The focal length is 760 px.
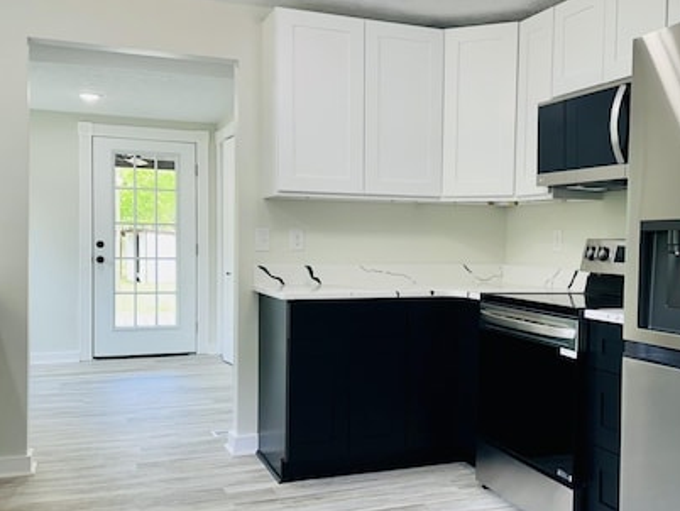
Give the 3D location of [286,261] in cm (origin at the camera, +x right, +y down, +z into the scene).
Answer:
(-28, 3, 410)

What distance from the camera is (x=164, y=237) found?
726 cm

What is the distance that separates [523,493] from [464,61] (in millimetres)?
2193

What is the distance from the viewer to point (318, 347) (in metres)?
3.53

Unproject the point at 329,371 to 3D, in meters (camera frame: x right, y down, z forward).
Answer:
(-0.05, 0.54, 3.55)

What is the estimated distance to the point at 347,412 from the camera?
3593mm

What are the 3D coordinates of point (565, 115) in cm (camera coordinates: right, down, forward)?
(98, -61, 327)

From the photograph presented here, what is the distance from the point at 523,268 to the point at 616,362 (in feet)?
5.52

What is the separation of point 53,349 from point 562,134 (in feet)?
17.3

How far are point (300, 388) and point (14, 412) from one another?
4.44 feet

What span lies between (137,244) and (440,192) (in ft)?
13.0

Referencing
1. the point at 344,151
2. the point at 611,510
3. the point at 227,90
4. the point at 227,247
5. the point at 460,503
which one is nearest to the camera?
the point at 611,510

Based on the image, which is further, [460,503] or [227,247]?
[227,247]

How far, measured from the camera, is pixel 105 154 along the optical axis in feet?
23.2

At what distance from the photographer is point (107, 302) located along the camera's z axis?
278 inches

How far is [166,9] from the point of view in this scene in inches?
153

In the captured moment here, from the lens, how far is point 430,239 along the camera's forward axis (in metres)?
4.38

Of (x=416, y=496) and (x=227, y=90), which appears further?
(x=227, y=90)

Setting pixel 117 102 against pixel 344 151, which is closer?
pixel 344 151

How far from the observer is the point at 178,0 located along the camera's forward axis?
3891 mm

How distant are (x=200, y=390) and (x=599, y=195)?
3358 mm

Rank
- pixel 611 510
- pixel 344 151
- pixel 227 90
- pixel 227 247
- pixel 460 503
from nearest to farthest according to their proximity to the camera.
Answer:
pixel 611 510, pixel 460 503, pixel 344 151, pixel 227 90, pixel 227 247

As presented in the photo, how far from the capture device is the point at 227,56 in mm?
3987
